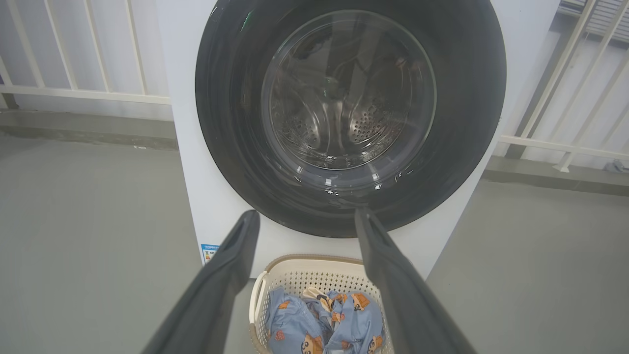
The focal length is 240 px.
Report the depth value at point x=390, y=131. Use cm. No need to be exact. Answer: 47 centimetres.
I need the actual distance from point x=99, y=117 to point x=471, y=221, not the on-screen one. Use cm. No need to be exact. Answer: 178 centimetres.
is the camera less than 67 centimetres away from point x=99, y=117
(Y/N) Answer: N.
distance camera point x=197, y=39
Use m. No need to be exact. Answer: 0.35 metres.
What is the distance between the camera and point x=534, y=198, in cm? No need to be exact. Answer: 115 centimetres.
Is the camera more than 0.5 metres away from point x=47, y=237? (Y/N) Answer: Y.
